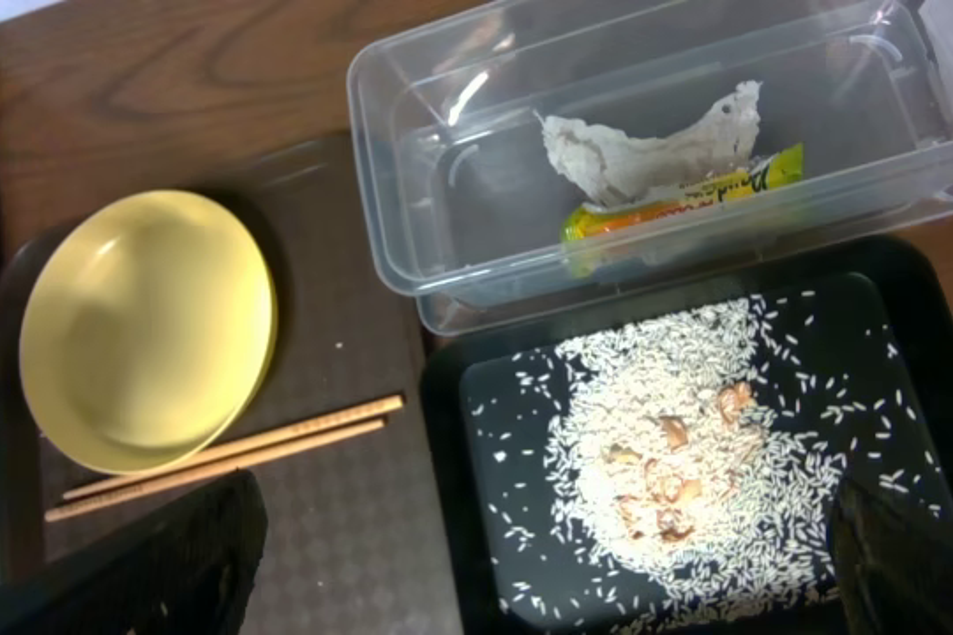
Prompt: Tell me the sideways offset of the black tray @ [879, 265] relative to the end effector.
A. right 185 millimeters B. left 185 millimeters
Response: A

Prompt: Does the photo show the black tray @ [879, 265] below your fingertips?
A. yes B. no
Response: B

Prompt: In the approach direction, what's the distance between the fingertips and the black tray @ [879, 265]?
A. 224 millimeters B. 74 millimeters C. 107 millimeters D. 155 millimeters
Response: A

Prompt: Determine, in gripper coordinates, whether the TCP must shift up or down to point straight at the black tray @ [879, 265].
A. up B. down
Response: B

